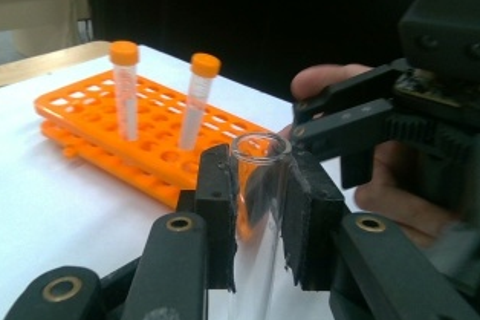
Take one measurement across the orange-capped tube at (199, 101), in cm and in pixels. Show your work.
True size ≈ 8.0 cm
Endpoints: (193, 147), (207, 53)
Apparent size = √((207 − 193)² + (147 − 53)²) = 95 px
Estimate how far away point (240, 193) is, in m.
0.087
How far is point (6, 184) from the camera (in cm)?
29.4
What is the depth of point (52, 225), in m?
0.268
